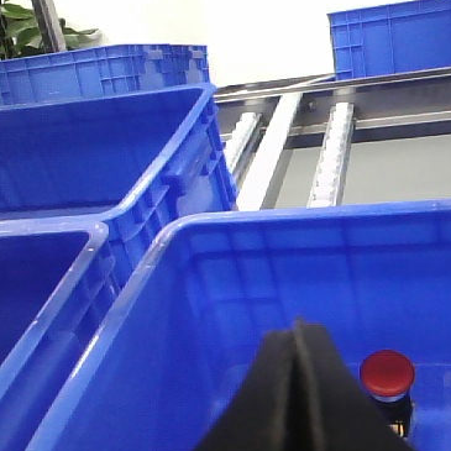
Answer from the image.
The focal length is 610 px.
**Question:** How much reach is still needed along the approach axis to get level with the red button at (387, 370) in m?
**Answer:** 0.267

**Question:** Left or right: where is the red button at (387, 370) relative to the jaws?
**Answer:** right

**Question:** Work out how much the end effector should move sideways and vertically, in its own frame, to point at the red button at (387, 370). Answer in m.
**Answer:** right 0.069; down 0.189

